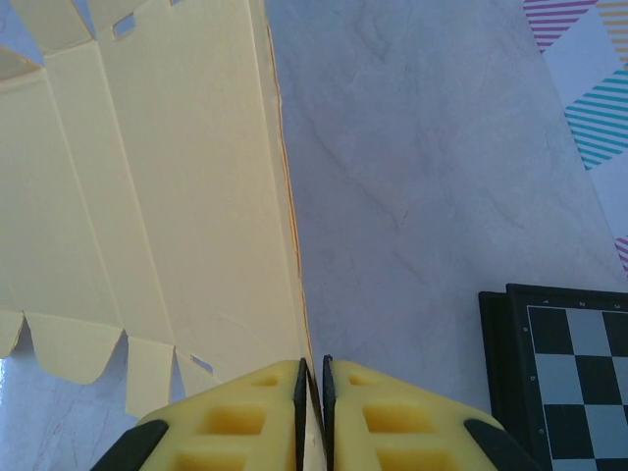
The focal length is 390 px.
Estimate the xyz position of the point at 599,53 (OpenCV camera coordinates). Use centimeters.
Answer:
(33.4, -21.1, 44.1)

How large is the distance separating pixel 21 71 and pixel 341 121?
0.934ft

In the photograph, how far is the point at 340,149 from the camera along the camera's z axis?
1.290ft

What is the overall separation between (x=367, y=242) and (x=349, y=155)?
0.307 feet

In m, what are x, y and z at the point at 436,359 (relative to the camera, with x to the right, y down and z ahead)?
(0.114, 0.110, 0.345)

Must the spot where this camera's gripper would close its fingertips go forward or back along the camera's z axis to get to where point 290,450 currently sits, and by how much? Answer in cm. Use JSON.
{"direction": "back", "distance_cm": 3.2}

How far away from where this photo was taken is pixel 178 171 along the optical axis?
0.149 meters

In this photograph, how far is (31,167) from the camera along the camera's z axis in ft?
0.683

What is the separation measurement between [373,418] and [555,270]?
419mm

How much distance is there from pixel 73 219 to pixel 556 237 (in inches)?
17.83

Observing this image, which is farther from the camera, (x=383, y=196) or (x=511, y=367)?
(x=383, y=196)

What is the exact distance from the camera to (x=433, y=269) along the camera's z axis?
1.225 ft

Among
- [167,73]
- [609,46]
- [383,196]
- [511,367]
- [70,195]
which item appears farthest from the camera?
[609,46]

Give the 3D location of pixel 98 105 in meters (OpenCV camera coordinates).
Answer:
(-0.091, -0.057, 0.165)

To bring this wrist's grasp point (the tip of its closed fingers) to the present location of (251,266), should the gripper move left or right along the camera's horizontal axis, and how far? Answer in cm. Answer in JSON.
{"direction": "left", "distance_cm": 2.3}

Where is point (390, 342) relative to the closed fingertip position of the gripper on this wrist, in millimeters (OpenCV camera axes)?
(70, 59, 248)

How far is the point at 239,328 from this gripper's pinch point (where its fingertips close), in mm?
72

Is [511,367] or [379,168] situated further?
[379,168]

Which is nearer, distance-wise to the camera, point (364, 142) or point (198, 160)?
point (198, 160)

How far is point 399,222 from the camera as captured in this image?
38.2cm

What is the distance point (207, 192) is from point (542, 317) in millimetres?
322

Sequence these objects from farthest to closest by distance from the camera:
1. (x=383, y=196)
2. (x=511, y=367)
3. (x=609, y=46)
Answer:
(x=609, y=46), (x=383, y=196), (x=511, y=367)

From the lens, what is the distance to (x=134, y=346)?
0.217 meters

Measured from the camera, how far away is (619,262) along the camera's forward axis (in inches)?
16.86

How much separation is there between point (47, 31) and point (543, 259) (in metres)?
0.449

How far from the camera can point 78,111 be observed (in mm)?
174

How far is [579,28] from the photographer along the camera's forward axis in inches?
18.14
